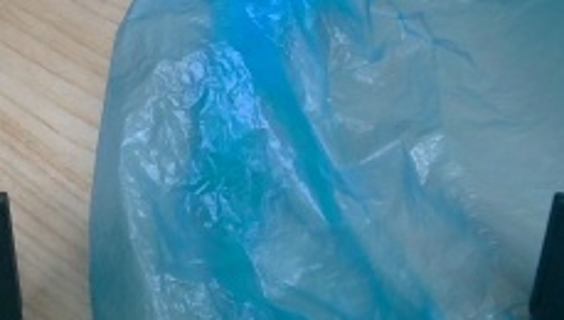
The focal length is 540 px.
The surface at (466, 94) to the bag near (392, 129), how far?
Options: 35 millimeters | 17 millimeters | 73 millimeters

17 millimeters

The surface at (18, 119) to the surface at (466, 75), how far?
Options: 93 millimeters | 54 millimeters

93 millimeters

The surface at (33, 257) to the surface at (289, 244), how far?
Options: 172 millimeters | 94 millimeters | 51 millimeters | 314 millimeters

51 millimeters

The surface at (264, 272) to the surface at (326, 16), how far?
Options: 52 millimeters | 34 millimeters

52 millimeters

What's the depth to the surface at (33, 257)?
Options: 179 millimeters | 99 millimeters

99 millimeters

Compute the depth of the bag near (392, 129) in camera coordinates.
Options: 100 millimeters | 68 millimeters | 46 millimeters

100 millimeters

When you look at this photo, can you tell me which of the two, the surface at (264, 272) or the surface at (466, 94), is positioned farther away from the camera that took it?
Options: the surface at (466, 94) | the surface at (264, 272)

the surface at (466, 94)

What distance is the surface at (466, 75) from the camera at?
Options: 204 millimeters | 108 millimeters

108 millimeters

